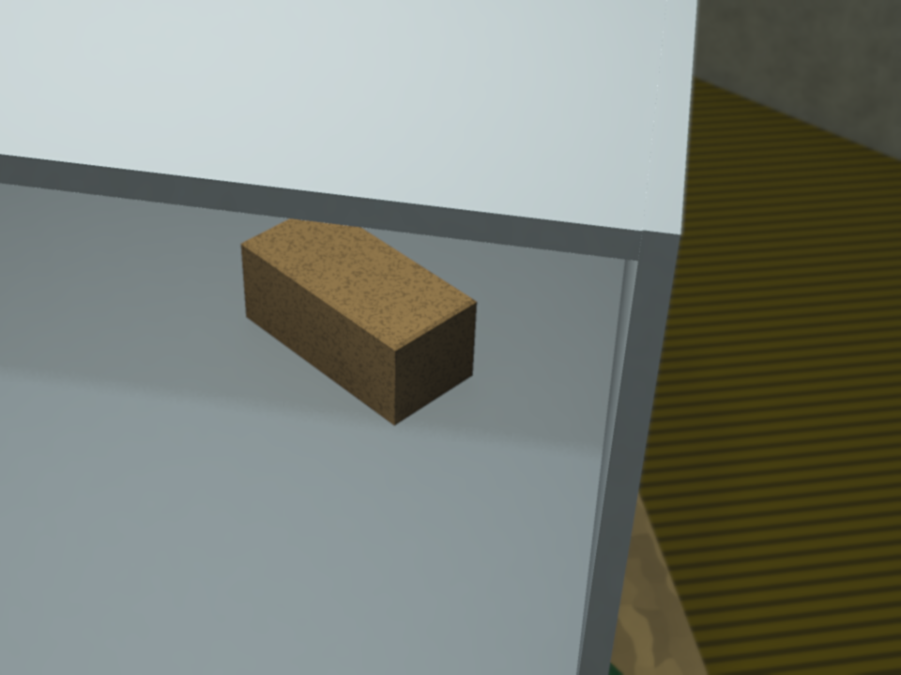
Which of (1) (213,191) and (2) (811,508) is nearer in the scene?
(1) (213,191)

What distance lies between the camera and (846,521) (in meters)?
2.34

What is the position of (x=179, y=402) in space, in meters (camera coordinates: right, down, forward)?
(-0.071, 0.017, 0.385)

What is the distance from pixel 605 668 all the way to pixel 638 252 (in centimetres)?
9.7

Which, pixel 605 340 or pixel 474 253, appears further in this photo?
pixel 474 253

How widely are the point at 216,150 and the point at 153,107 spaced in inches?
0.66

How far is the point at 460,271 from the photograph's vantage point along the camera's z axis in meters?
0.43

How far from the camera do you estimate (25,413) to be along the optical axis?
1.246ft

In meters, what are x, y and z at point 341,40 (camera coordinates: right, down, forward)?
(-0.019, -0.052, 0.257)

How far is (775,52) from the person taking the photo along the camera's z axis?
3239 mm

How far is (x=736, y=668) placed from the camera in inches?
83.00

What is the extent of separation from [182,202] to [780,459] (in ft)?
7.56

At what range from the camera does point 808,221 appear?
297.6cm

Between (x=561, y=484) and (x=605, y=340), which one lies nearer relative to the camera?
(x=561, y=484)

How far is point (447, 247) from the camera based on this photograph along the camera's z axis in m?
0.44

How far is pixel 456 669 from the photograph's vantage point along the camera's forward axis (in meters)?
0.32

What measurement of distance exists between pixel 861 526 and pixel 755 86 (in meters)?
1.31

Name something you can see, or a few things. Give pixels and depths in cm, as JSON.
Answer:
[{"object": "box", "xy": [360, 313], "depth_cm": 37.3}]
